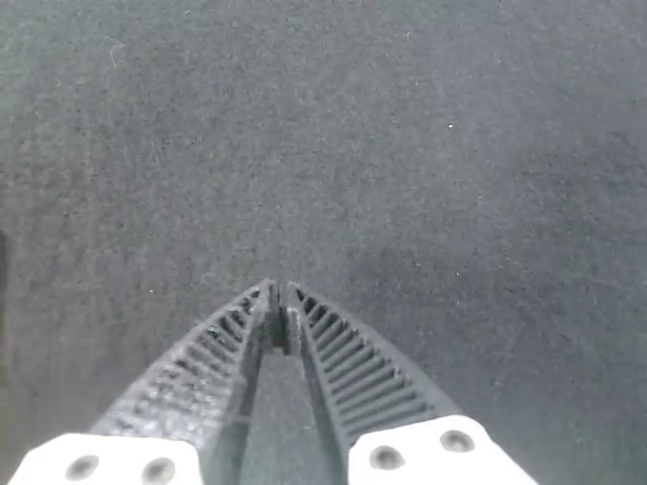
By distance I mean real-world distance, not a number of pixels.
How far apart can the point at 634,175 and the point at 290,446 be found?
0.164 meters

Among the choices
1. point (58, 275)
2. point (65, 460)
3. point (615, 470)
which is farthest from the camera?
point (58, 275)

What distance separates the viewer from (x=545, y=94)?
188mm

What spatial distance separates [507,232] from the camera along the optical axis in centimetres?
17.3

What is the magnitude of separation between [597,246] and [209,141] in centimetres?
15.4

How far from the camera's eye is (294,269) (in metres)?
0.172

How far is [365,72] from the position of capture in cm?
19.3

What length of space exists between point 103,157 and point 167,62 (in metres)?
0.049

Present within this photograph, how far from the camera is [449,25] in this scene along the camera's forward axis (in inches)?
7.77

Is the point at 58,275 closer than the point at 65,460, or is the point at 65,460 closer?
the point at 65,460

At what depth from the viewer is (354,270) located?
171 mm

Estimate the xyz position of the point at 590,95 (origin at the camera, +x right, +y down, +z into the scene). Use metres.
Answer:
(0.111, -0.057, 0.187)

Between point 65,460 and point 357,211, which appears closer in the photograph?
point 65,460

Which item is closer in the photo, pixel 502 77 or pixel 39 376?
pixel 39 376

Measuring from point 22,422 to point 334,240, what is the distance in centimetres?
12.8

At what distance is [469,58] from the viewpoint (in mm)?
193

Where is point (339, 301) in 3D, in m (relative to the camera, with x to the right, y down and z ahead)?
(0.008, 0.024, 0.168)

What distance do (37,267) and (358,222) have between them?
0.123m

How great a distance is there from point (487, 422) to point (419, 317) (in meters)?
0.041

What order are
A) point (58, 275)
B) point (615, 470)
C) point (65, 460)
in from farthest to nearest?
point (58, 275), point (615, 470), point (65, 460)

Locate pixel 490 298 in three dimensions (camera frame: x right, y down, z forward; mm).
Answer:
(63, 23, 167)

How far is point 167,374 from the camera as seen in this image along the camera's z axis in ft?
0.305

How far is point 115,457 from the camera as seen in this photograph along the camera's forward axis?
7.3cm
